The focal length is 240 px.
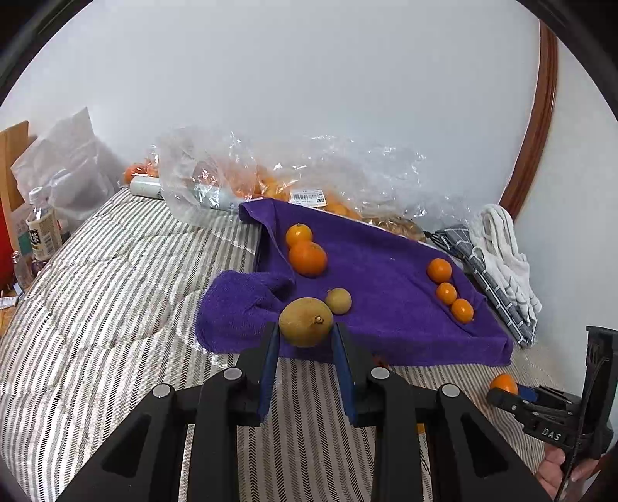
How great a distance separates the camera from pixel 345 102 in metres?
0.374

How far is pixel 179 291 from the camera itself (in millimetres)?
189

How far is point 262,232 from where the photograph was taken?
9.55 inches

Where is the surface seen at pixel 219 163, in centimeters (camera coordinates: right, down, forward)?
(-12.9, -15.7, 31.5)

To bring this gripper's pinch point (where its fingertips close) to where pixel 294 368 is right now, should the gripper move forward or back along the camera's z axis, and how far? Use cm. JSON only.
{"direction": "forward", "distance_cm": 3.7}

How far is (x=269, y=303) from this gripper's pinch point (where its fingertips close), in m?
0.043

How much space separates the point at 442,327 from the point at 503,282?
0.238 m

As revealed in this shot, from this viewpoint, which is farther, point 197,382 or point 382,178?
point 382,178

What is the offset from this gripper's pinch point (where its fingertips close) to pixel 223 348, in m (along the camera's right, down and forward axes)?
(-0.058, 0.023, 0.025)

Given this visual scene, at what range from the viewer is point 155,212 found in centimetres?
26.9

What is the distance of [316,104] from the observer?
1.222 feet

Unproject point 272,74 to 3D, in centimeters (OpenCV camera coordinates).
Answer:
(-6.2, -35.4, 32.6)

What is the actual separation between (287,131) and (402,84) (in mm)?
268

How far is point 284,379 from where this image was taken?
15.8 cm

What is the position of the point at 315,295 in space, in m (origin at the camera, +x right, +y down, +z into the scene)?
(0.010, 0.028, 0.234)

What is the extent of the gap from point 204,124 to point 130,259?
0.315 metres

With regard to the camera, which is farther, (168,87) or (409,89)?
(409,89)

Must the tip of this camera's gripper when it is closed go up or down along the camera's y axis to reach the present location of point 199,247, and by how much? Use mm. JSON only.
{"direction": "up", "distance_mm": 57}

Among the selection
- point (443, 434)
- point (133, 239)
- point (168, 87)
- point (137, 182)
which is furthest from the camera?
point (168, 87)

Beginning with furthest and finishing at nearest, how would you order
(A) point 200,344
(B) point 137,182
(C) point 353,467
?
1. (B) point 137,182
2. (A) point 200,344
3. (C) point 353,467

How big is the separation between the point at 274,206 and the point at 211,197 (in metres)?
0.089

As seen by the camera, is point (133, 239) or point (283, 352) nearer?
point (283, 352)

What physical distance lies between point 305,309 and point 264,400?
0.053 meters

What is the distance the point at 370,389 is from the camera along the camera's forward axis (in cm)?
7.4

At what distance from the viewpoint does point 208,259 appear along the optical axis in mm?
235

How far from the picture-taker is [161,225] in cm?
25.2

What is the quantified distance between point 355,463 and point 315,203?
353mm
